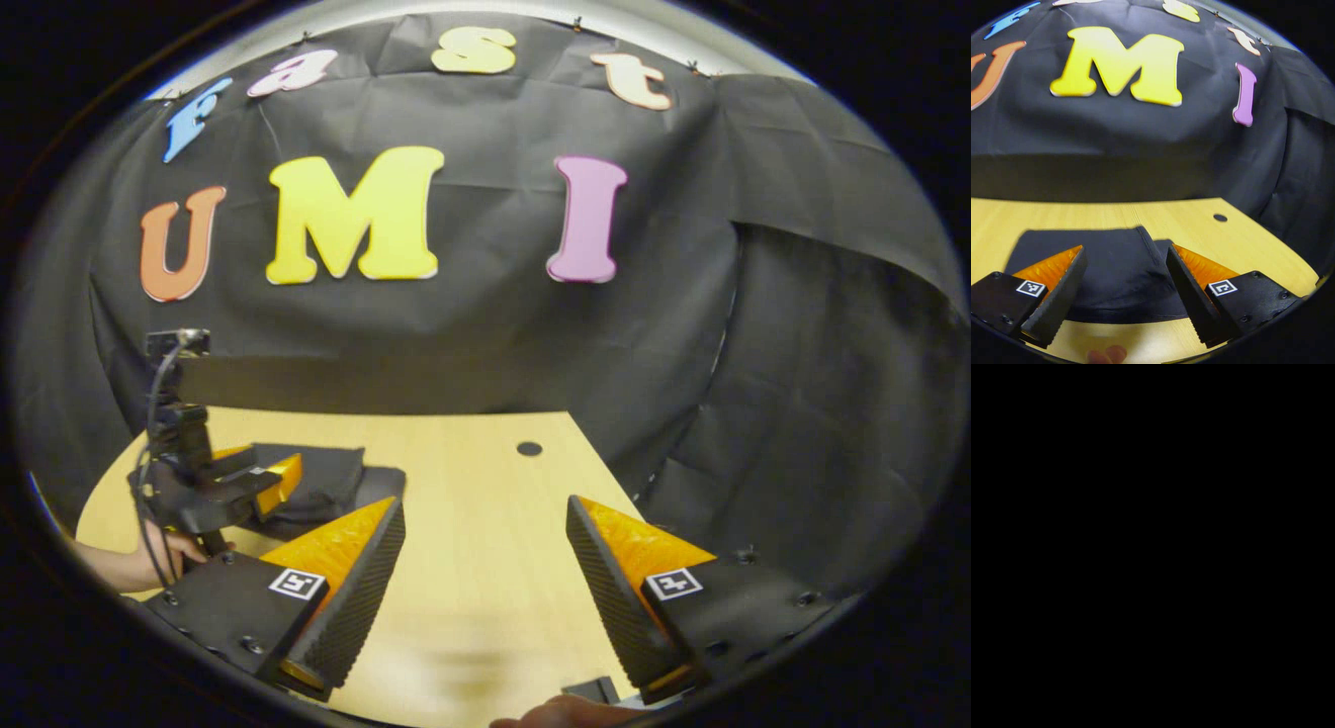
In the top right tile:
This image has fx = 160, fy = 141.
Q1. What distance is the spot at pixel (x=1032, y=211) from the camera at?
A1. I'd estimate 352 millimetres.

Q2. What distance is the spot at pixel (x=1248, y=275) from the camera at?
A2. I'd estimate 74 millimetres.

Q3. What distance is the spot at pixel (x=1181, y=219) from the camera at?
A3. I'd estimate 435 millimetres.

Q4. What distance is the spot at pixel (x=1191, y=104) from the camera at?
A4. I'd estimate 385 millimetres.

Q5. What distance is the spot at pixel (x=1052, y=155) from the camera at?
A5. I'd estimate 324 millimetres.

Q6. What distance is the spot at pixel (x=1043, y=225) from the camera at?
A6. I'd estimate 320 millimetres.

